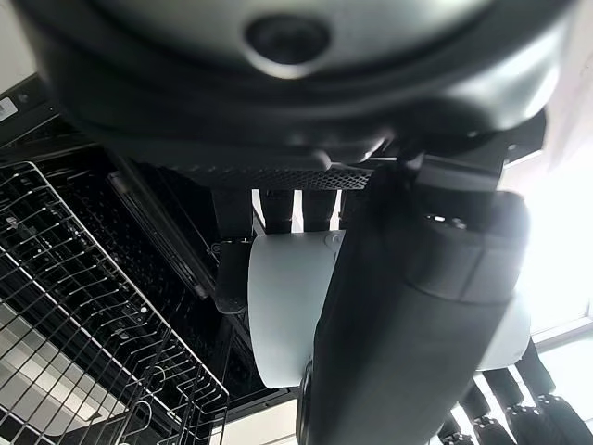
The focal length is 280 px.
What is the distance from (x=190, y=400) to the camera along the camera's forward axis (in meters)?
0.496

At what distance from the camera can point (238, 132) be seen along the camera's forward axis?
5.6 cm

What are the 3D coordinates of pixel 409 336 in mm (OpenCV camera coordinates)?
(23, 24, 66)

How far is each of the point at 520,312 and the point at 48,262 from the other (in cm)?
53.2

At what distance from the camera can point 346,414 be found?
7.9 centimetres

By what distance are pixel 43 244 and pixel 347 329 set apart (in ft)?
1.589

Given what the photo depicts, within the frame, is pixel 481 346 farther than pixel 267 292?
No

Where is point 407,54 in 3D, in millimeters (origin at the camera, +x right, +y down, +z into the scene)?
(17, -31, 48)

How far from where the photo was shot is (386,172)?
0.063 m

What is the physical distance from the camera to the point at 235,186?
0.085 metres

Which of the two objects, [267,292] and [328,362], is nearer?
[328,362]

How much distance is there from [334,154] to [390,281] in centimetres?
3.2

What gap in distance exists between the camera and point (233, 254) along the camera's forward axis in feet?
0.464

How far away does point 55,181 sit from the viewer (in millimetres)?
367

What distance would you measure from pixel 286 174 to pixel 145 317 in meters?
0.489

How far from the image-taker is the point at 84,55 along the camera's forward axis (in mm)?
45

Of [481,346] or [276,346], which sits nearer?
[481,346]
